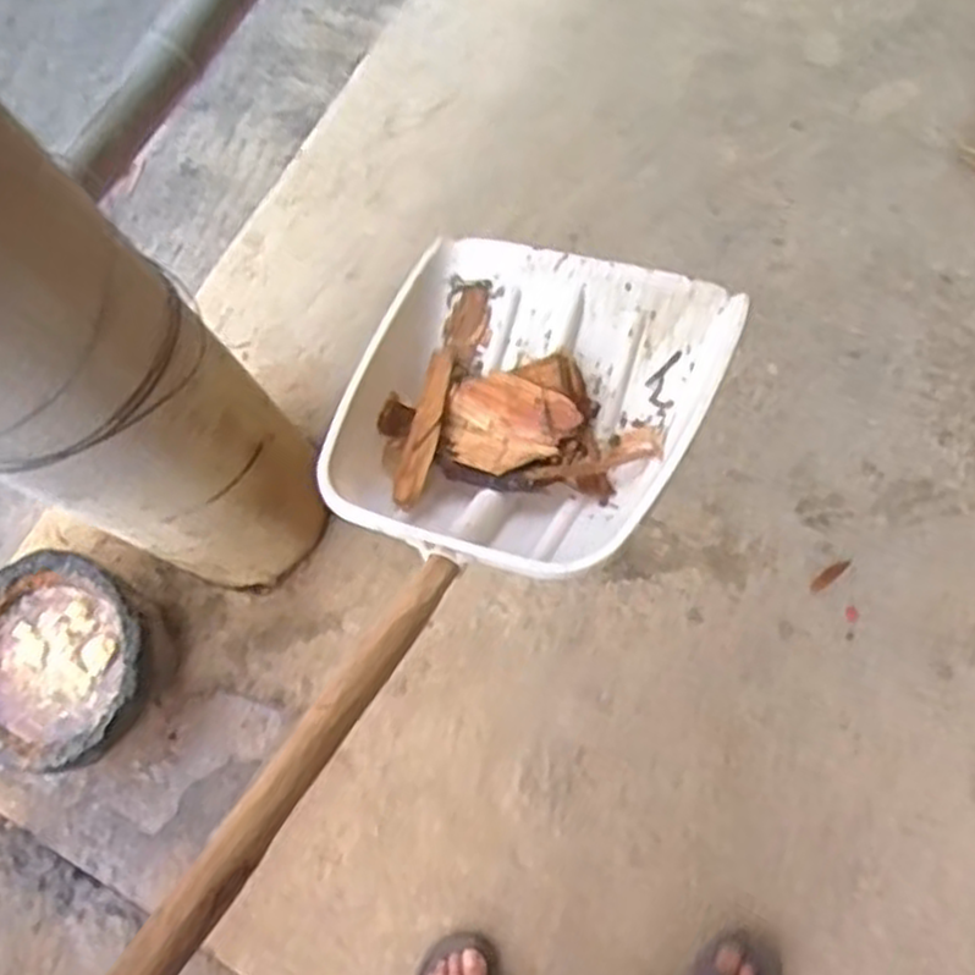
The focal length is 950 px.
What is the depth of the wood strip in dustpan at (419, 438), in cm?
100.1
